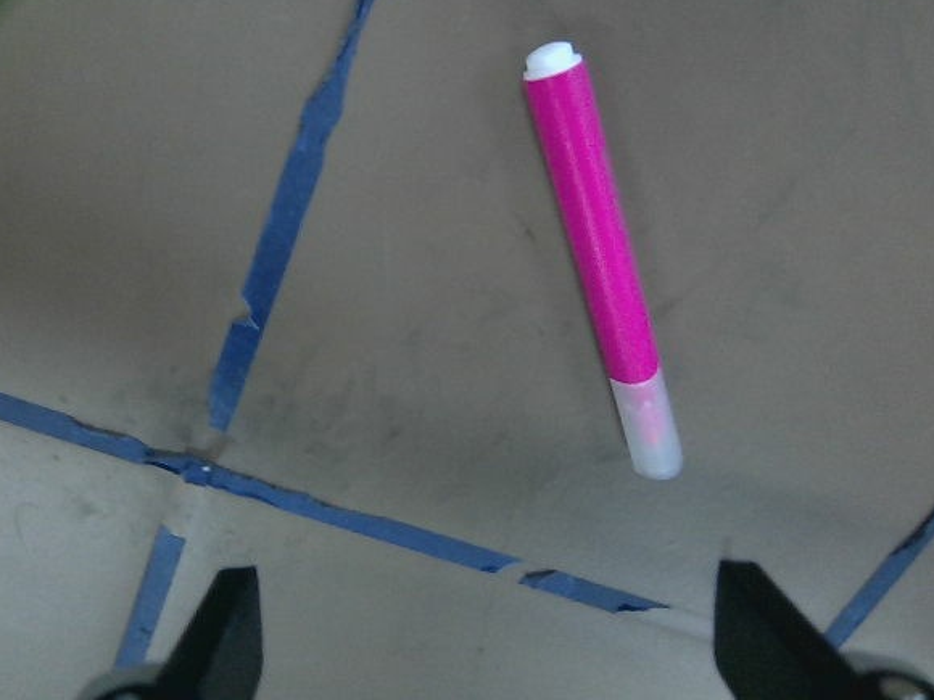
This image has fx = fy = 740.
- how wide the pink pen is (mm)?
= 15
